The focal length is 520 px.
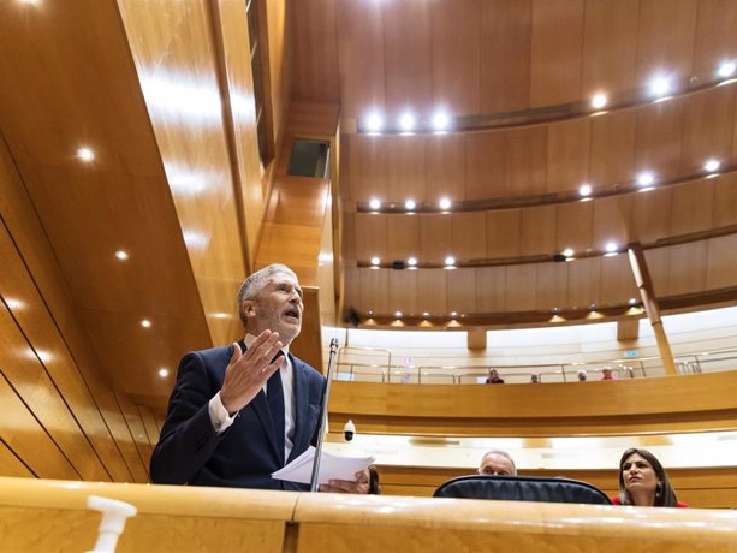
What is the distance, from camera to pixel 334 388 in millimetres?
8648

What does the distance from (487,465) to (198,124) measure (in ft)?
9.41

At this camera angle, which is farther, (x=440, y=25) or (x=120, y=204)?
(x=440, y=25)

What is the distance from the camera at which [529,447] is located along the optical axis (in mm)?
7761

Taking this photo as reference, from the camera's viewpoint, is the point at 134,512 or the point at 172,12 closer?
the point at 134,512

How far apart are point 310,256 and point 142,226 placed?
324 centimetres

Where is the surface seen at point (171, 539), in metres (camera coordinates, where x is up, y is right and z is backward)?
(-0.40, -0.30, -0.79)

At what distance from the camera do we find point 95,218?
315cm

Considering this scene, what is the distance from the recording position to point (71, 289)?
357cm

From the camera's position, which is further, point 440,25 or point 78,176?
point 440,25

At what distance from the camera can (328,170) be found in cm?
814

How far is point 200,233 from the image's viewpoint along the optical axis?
3.59 meters

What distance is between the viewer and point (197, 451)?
1.19 m

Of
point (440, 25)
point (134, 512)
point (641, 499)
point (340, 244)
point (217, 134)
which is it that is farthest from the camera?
point (340, 244)

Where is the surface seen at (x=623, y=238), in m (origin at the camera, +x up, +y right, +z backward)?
(0.77, 5.21, -10.53)

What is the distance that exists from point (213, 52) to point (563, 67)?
6230 mm

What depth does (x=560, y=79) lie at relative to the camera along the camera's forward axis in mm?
8191

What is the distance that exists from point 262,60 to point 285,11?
142 centimetres

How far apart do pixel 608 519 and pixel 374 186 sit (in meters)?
9.45

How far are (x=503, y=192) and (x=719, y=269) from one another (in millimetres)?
5020

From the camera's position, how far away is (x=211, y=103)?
12.3ft

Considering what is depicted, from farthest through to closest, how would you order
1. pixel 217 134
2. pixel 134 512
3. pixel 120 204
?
pixel 217 134
pixel 120 204
pixel 134 512

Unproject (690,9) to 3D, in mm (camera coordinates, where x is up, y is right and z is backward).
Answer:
(3877, 4668, -7470)
